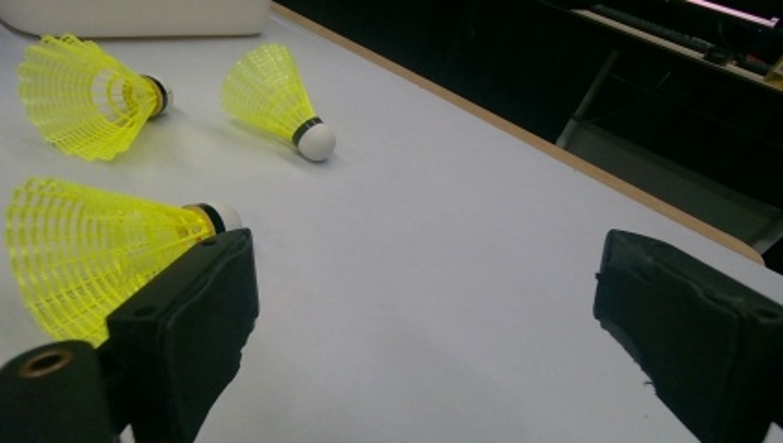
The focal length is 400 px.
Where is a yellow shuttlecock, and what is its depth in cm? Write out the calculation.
Position in the image: (91, 100)
Edges: (57, 145), (110, 56)
Size in pixels = sqrt((110 - 57)^2 + (145 - 56)^2) = 104 px
Actual size ≈ 5.9 cm
Distance from the camera = focal length * actual size / size in pixels = 400 * 5.9 / 104 = 22.7 cm
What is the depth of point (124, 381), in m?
0.06
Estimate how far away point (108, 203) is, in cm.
14.8
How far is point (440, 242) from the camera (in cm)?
25.4
